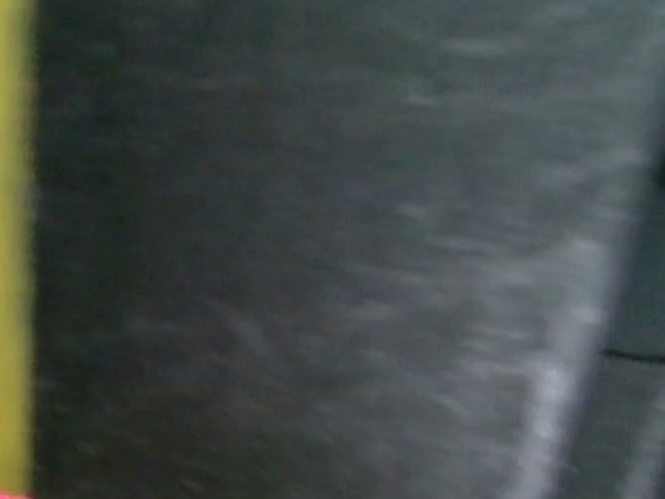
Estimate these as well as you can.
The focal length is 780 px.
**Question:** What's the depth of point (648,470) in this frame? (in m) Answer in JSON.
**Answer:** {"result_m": 0.049}

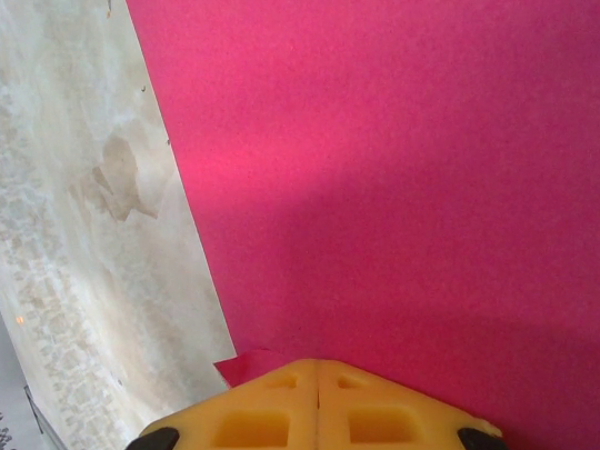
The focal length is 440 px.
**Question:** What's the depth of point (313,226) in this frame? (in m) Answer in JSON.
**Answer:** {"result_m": 0.079}

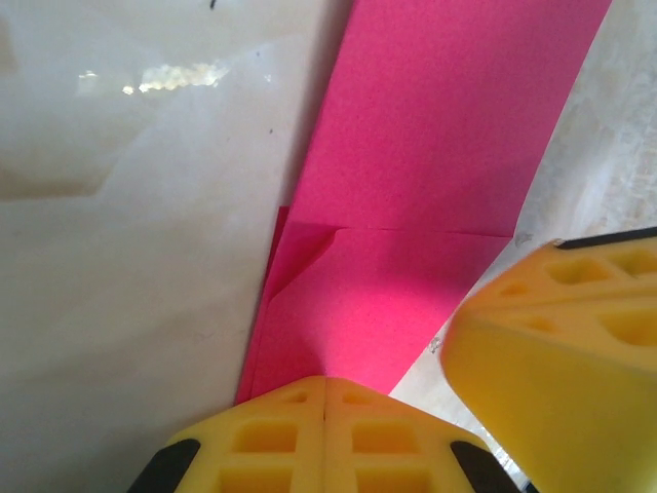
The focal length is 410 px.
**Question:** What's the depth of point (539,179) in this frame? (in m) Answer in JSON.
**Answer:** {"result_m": 0.139}

